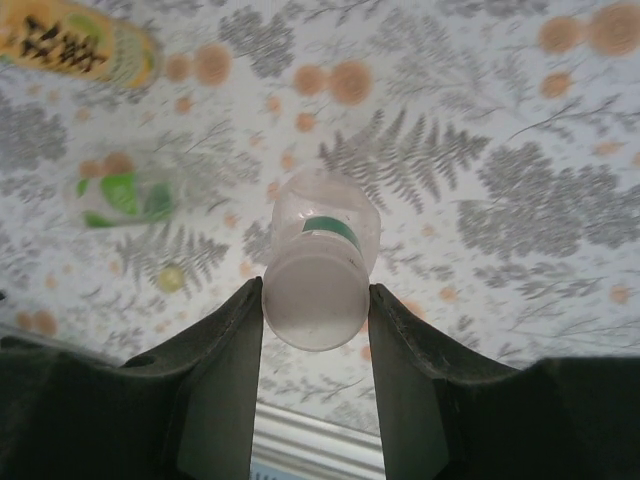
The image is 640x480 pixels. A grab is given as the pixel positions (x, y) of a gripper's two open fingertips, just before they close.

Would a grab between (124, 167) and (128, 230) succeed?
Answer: Yes

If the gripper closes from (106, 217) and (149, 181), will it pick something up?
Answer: No

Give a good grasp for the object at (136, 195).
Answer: [[121, 165], [133, 233]]

